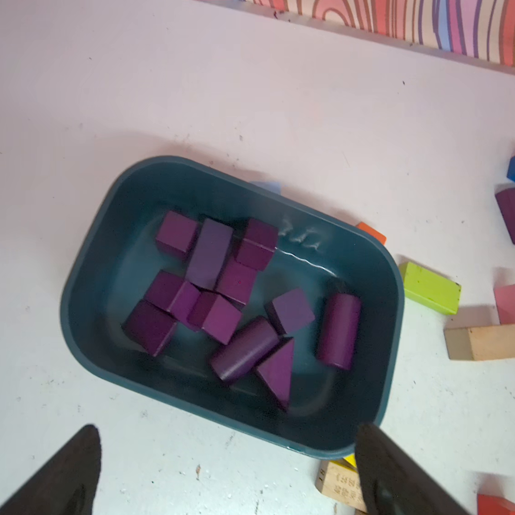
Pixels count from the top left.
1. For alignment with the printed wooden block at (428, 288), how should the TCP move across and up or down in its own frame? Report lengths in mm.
Right: 199 mm; down: 66 mm.
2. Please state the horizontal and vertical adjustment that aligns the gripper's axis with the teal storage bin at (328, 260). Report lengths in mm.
Right: 97 mm; down: 39 mm.
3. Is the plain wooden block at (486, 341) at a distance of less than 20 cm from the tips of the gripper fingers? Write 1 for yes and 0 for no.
0
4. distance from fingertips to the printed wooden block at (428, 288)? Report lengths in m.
0.290 m.
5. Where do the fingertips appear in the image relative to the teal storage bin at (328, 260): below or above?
Below.
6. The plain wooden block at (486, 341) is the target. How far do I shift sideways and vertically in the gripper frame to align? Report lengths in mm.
Right: 239 mm; down: 96 mm.
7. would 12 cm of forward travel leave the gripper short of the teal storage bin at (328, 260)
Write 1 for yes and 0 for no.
1
